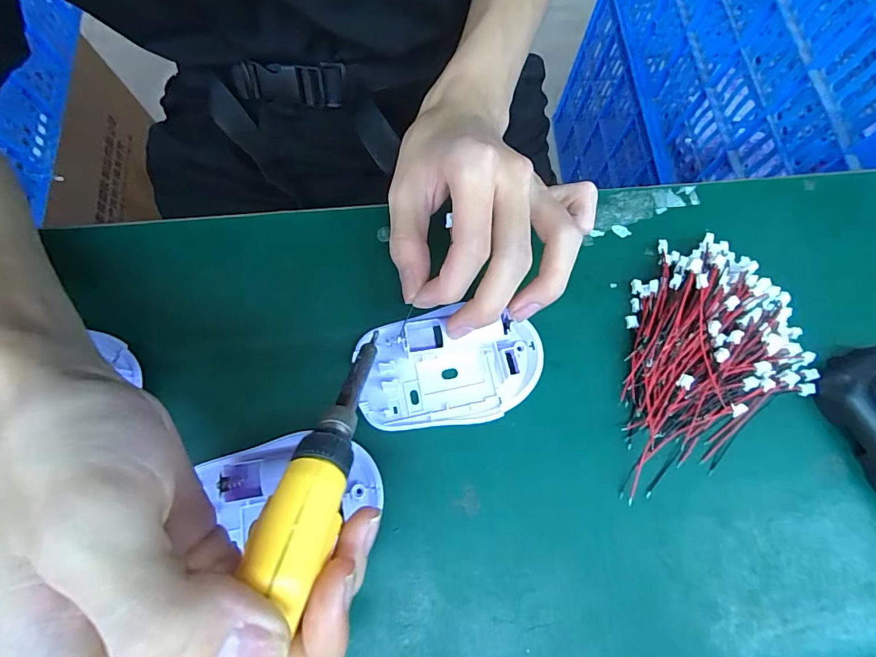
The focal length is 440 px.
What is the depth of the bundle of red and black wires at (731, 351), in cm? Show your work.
Edges: (712, 233), (712, 467)
Real size ≈ 12.5 cm
Size in pixels = 467 − 233 = 234 px
Distance = focal length × real size ÷ size in pixels = 440 × 12.5 ÷ 234 = 23.5 cm
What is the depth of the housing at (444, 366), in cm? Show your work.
Edges: (354, 357), (539, 336)
Real size ≈ 9.7 cm
Size in pixels = √((539 − 354)² + (357 − 336)²) = 186 px
Distance = focal length × real size ÷ size in pixels = 440 × 9.7 ÷ 186 = 22.9 cm
